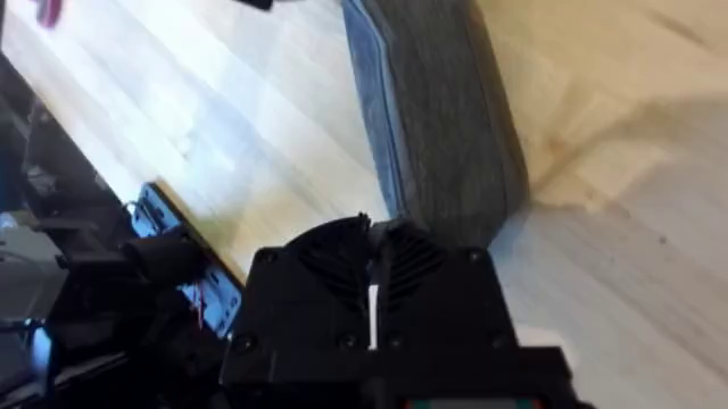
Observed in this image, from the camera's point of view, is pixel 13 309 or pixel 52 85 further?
pixel 52 85

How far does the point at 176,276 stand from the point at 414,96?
0.34 metres

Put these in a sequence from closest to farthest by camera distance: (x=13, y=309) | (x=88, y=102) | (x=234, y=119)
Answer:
1. (x=13, y=309)
2. (x=234, y=119)
3. (x=88, y=102)

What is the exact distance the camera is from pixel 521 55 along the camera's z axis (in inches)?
10.91

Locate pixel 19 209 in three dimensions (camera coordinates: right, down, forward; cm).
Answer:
(-53.3, 1.7, 63.5)

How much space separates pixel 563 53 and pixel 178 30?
1.279 feet

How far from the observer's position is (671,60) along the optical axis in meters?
0.24

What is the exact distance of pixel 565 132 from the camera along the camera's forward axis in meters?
0.27

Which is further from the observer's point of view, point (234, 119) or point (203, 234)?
point (203, 234)

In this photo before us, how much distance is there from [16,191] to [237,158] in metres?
0.45

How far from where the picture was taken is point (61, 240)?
361 millimetres

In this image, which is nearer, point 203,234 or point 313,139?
point 313,139

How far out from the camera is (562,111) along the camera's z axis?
0.27 metres

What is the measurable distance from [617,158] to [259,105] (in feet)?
1.00

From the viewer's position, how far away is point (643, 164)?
249mm

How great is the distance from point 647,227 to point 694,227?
0.02 meters

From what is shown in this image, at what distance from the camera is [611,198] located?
26.0 cm

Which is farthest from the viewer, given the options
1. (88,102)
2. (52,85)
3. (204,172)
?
(52,85)

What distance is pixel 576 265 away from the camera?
275 mm

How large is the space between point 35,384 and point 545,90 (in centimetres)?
149.5

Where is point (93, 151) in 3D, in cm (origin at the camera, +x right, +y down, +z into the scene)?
(-37.9, -6.5, 57.3)

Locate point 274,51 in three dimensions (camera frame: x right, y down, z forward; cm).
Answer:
(-8.7, -13.6, 38.5)

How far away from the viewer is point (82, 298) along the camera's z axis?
35.6 centimetres
